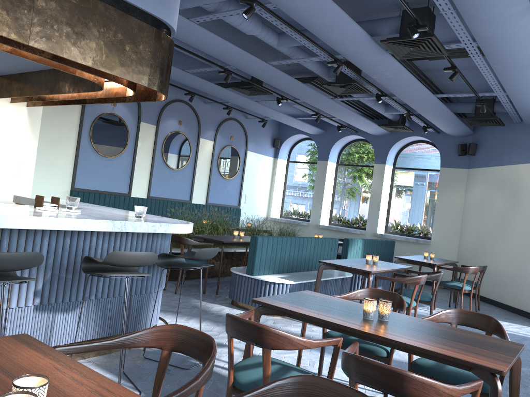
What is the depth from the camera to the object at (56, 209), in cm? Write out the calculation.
Edges: (35, 207), (81, 211)
Actual size across the line of sight ≈ 35.6 cm
Apparent size = √((81 − 35)² + (211 − 207)²) = 46 px
Focal length ≈ 460 px
Distance = focal length × actual size ÷ apparent size = 460 × 35.6 ÷ 46 = 356.0 cm
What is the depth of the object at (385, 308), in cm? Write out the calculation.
Edges: (385, 299), (383, 320)
Actual size across the line of sight ≈ 13.1 cm
Apparent size = √((385 − 383)² + (320 − 299)²) = 21 px
Distance = focal length × actual size ÷ apparent size = 460 × 13.1 ÷ 21 = 287.0 cm
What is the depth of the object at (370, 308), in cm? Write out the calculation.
Edges: (371, 298), (367, 319)
Actual size across the line of sight ≈ 12.9 cm
Apparent size = √((371 − 367)² + (319 − 298)²) = 21 px
Distance = focal length × actual size ÷ apparent size = 460 × 12.9 ÷ 21 = 282.6 cm
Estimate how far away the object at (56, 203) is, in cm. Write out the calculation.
Edges: (34, 202), (78, 205)
Actual size across the line of sight ≈ 34.3 cm
Apparent size = √((78 − 34)² + (205 − 202)²) = 44 px
Distance = focal length × actual size ÷ apparent size = 460 × 34.3 ÷ 44 = 358.6 cm
